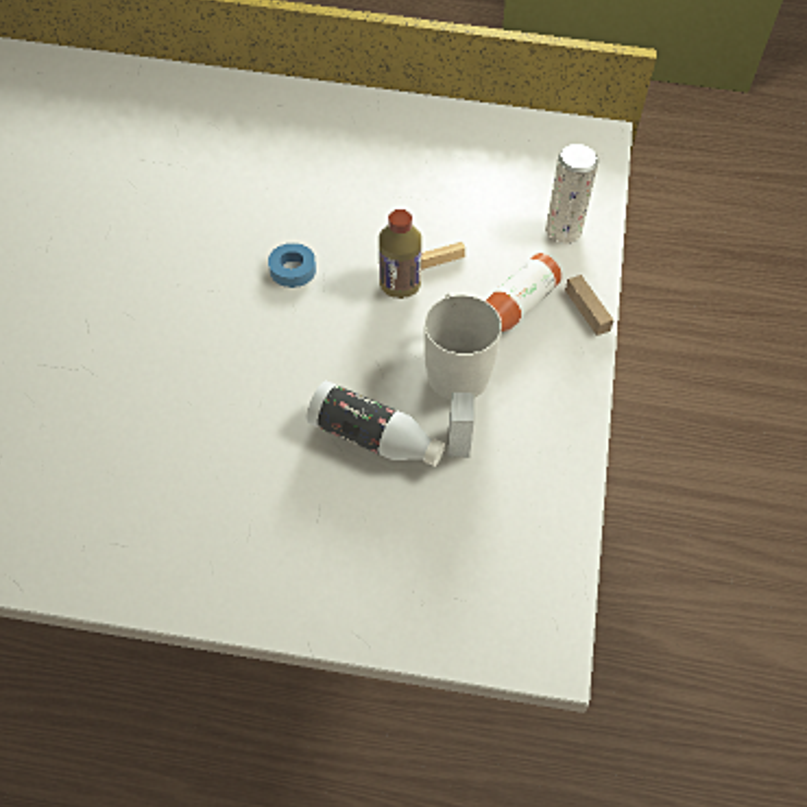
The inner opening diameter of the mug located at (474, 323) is 0.090 metres.
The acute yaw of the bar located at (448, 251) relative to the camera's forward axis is 68 degrees.
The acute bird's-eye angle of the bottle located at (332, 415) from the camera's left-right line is 27 degrees.
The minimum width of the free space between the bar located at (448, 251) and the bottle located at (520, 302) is 0.085 metres.
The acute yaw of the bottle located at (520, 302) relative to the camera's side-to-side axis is 49 degrees.
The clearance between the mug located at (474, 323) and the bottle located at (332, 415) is 0.064 metres.
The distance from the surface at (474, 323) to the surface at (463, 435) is 0.166 metres.
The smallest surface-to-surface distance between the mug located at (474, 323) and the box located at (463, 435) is 0.038 metres.
